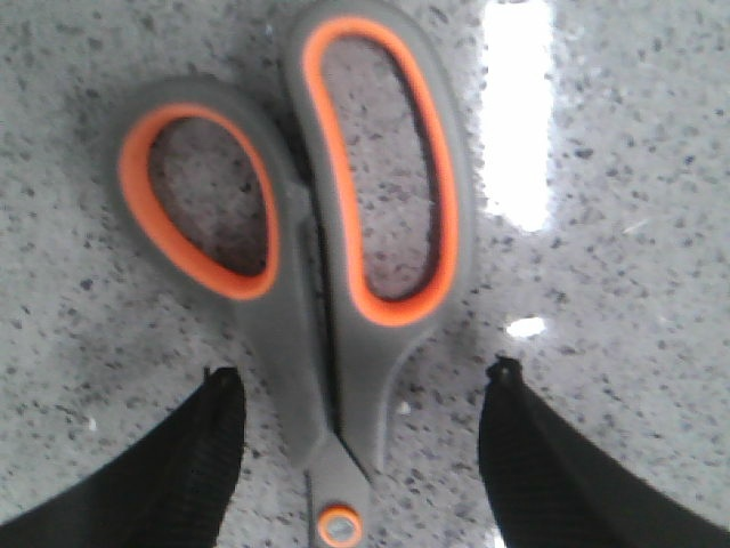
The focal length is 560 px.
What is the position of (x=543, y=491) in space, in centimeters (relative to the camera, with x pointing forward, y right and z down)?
(8.4, 2.6, 3.6)

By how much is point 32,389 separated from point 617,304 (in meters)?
0.148

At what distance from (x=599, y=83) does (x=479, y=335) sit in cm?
6.3

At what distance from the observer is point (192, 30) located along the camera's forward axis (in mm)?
124

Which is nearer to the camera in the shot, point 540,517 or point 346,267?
point 540,517

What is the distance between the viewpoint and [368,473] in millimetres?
142

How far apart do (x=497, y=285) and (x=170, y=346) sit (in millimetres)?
83

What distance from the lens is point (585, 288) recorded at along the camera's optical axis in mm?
135

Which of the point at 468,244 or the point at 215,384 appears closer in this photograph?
the point at 215,384

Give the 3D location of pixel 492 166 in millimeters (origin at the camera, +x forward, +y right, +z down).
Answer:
(129, 29, -19)

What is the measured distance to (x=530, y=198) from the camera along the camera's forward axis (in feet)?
0.427

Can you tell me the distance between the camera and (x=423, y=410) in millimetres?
145

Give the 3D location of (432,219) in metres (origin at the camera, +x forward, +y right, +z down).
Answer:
(0.132, 0.016, -0.007)

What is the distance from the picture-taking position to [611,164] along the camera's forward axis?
12.7 centimetres

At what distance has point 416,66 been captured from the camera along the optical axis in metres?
0.116

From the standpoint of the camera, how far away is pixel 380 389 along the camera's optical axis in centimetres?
13.3

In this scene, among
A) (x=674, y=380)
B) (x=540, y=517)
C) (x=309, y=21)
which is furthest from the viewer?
(x=674, y=380)

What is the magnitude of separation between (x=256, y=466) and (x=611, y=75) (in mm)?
129

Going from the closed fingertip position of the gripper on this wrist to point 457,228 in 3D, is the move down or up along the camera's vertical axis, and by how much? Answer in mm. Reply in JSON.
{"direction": "up", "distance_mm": 38}

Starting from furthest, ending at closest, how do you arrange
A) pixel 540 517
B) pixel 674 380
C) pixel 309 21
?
pixel 674 380 > pixel 309 21 > pixel 540 517

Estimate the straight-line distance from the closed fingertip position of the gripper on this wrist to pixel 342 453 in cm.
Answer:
2.8

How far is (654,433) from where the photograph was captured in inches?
5.62

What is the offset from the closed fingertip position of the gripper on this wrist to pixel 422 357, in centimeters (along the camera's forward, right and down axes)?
(2.5, 1.5, -0.6)

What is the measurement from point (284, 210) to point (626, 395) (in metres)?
0.095

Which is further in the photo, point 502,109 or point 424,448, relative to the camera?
point 424,448

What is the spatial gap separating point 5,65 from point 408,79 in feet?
0.297

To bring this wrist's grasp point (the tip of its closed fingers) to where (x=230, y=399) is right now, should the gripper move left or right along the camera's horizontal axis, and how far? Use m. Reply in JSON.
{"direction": "left", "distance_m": 0.023}
